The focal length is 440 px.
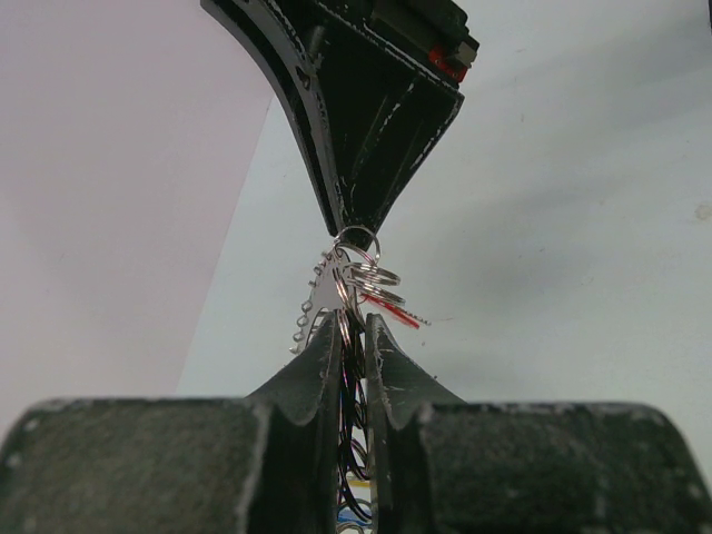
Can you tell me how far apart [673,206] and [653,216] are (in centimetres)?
1.5

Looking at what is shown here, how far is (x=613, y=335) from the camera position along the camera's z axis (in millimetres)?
335

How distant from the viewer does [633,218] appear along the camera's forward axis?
36.0 cm

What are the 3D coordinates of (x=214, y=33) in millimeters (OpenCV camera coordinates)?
(-277, -449, 818)

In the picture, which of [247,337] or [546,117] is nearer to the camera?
[546,117]

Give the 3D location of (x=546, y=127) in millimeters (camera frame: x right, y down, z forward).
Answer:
(196, -150, 452)

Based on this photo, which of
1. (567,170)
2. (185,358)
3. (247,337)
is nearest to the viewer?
(567,170)

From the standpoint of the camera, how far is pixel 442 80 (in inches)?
6.99

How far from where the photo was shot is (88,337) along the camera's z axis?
620 mm

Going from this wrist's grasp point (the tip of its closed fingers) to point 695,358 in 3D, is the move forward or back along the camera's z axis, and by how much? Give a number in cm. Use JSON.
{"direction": "forward", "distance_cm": 14.8}

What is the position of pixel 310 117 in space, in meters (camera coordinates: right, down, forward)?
(-0.020, -0.063, 0.179)

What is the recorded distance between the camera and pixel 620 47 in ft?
1.426

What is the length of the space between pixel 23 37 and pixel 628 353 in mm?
807

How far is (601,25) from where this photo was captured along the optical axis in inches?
18.11

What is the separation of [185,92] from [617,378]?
0.778 m

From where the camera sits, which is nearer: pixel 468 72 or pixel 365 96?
pixel 365 96

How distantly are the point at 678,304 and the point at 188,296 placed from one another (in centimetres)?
67.7

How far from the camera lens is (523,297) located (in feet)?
1.294

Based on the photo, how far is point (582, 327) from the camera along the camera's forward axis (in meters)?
0.352

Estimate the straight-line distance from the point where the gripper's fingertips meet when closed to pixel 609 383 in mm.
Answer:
267

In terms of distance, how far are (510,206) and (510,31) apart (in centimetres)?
26.0

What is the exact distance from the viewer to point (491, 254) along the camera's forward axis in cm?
43.4

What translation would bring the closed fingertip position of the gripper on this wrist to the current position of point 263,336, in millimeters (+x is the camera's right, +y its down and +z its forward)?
(-136, 77, 470)

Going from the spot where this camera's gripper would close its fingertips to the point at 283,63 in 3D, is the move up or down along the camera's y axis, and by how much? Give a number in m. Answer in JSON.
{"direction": "up", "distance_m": 0.099}

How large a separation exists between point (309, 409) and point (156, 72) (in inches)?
32.23

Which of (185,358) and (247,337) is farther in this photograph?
(185,358)

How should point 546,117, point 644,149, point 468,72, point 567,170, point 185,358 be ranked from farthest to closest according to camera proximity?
point 185,358 → point 468,72 → point 546,117 → point 567,170 → point 644,149
